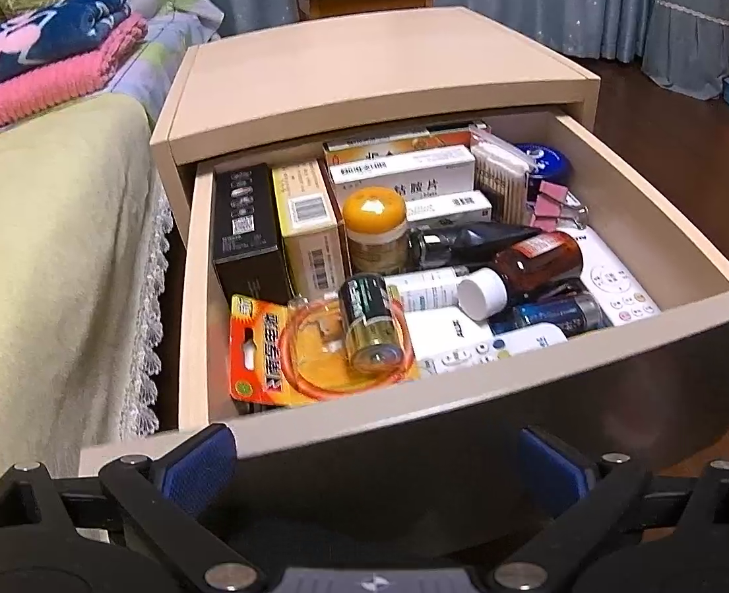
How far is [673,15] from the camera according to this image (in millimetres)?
1457

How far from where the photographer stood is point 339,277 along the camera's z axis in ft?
1.200

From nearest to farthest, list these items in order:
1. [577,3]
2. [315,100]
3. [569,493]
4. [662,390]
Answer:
[569,493]
[662,390]
[315,100]
[577,3]

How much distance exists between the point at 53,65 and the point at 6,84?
0.108 meters

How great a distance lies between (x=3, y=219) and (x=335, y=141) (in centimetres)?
37.5

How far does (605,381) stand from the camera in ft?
0.574

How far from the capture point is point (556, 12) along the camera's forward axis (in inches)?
64.51

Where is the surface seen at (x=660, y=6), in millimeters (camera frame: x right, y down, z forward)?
(1204, -1214, 1501)

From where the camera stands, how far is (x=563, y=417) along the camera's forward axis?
0.182m

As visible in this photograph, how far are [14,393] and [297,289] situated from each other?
0.248 meters

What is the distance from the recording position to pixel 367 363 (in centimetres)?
28.8

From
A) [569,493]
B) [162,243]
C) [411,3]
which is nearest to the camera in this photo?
[569,493]

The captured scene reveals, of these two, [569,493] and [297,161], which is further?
[297,161]

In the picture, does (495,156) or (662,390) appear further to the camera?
(495,156)

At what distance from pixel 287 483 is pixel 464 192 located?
0.313 m

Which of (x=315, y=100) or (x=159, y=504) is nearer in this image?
(x=159, y=504)

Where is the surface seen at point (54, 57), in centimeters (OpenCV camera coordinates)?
(-57.7, -44.8, 70.2)

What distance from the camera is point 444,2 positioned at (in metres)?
1.565

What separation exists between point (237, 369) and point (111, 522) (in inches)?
8.25

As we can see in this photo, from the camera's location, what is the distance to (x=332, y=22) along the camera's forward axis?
59.7 centimetres

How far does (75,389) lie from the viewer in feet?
1.366

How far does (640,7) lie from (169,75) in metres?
1.849

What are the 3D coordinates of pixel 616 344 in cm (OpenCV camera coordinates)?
(9.7, 1.8, 17.2)
